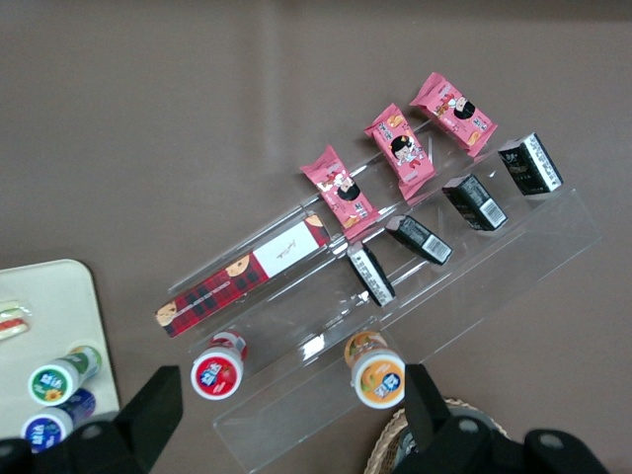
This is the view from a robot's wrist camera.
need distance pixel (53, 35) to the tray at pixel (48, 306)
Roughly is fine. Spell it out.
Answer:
sixteen inches
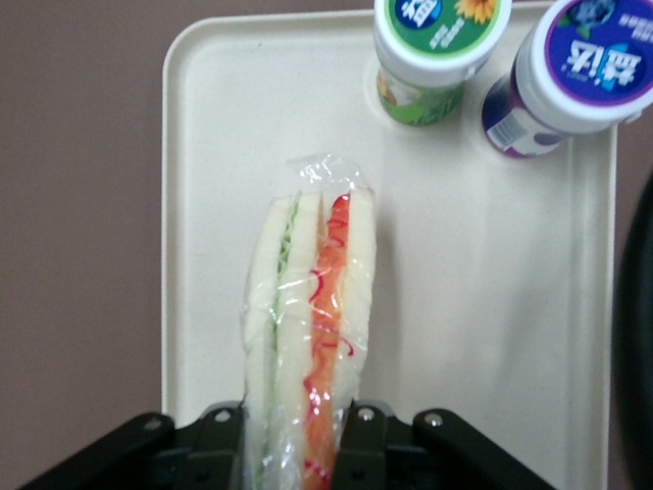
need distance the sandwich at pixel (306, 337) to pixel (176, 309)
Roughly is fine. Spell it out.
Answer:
six inches
